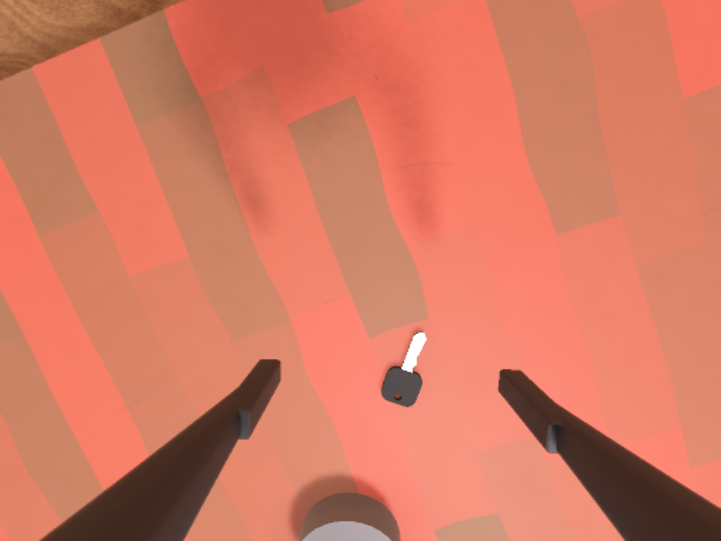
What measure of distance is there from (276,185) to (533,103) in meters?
0.132

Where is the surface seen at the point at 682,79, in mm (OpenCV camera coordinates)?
(153, -90, 160)

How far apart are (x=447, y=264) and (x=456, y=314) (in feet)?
0.092

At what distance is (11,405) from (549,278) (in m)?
0.311

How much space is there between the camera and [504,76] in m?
0.162

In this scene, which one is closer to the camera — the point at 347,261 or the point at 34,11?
the point at 347,261

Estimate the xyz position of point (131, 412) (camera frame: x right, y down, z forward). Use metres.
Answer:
(-0.132, 0.082, 0.195)

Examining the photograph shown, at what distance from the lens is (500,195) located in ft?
0.559

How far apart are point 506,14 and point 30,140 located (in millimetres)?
245

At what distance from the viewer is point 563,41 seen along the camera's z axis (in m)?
0.159

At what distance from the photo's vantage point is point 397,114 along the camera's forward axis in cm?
16.6

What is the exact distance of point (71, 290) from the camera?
0.185 m

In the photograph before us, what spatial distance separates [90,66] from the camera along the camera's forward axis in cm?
16.8

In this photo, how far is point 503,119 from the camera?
165 mm

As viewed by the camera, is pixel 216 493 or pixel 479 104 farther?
pixel 216 493

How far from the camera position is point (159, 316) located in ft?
0.609
